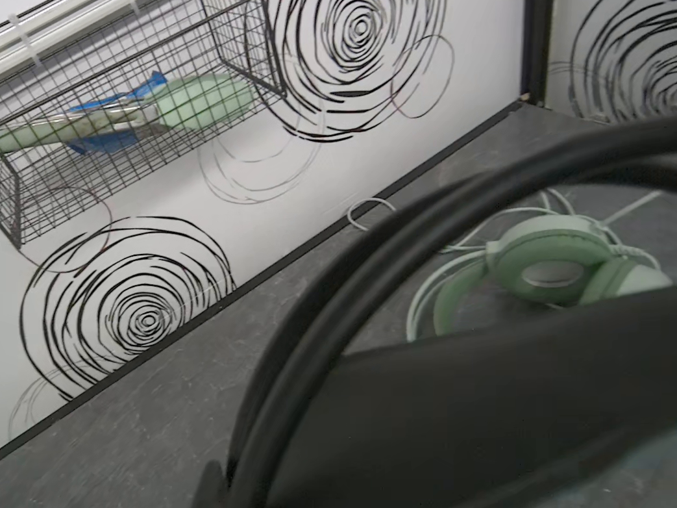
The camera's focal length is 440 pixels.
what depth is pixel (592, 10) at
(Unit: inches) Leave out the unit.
28.7
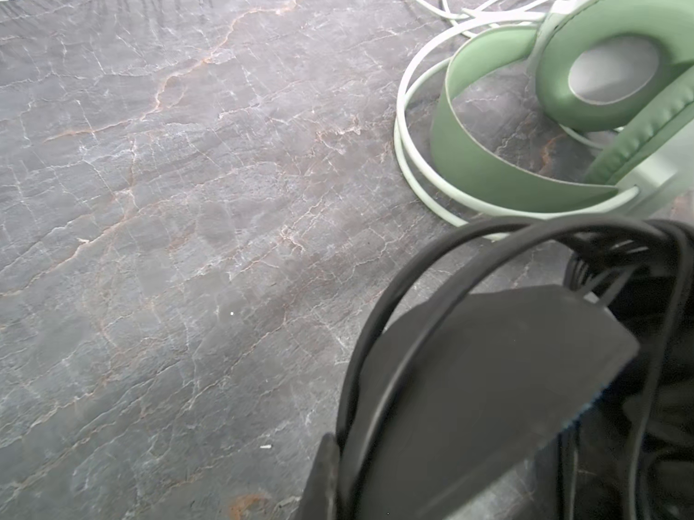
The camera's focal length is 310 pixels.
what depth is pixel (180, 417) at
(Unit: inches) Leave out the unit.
6.3
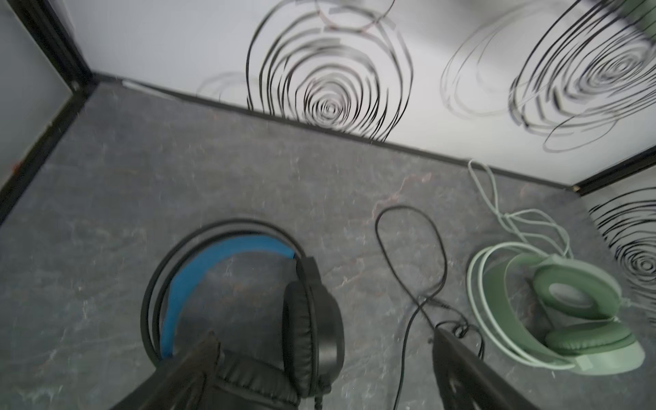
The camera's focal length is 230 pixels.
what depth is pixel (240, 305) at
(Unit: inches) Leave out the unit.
11.4
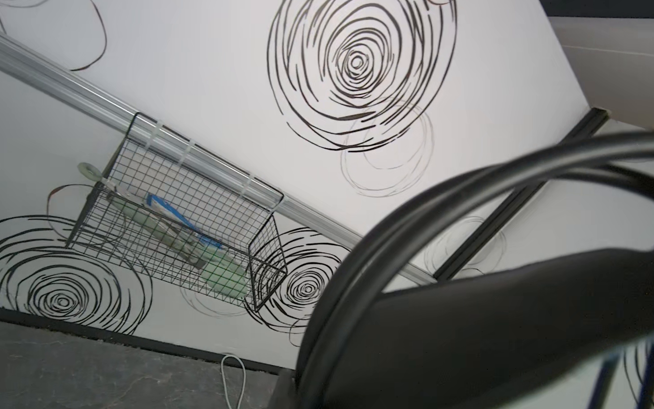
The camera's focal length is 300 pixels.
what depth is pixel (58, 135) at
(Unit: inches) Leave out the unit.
16.8
